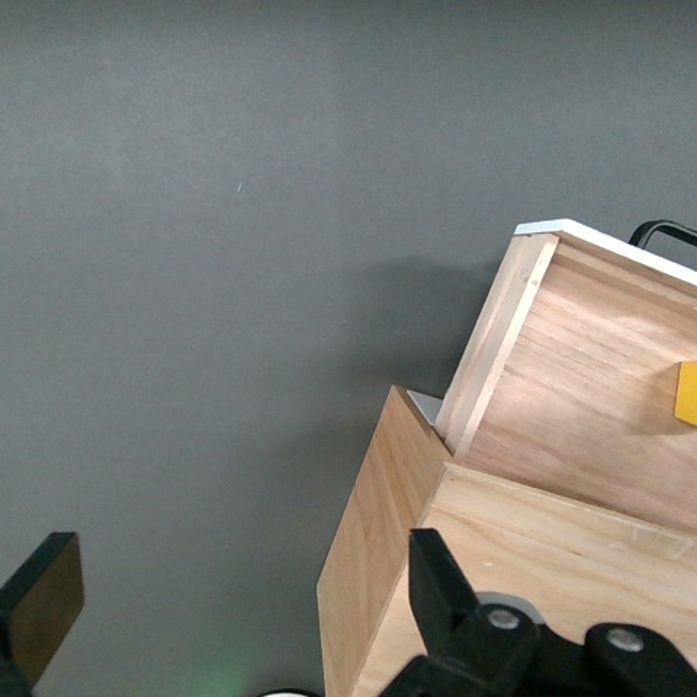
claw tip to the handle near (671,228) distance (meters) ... 0.436
